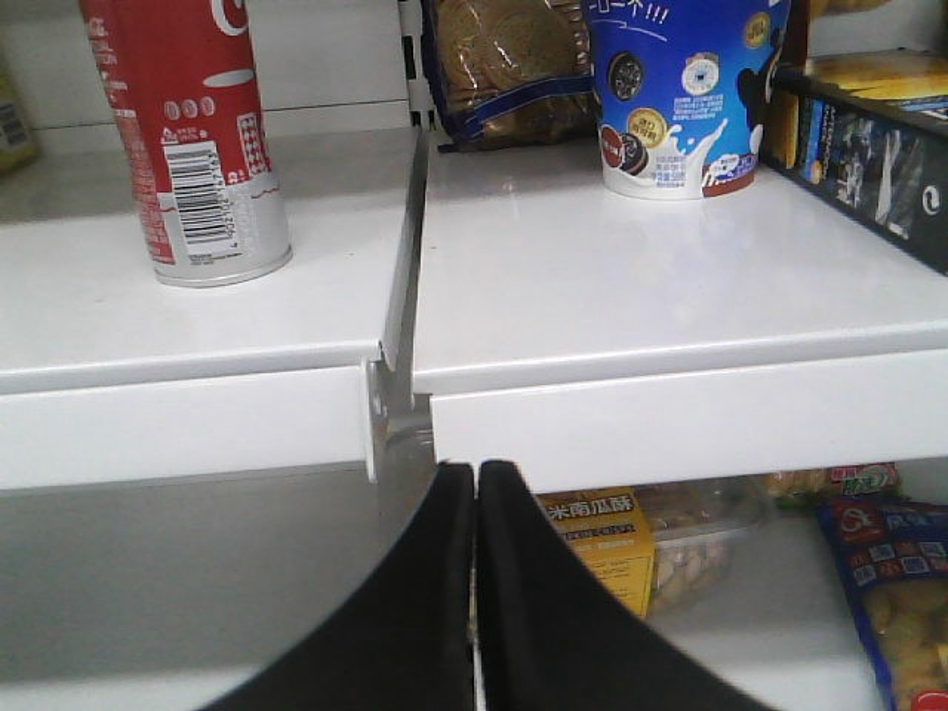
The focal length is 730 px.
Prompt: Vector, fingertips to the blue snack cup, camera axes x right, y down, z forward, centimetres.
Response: [8.7, -12.4, 17.3]

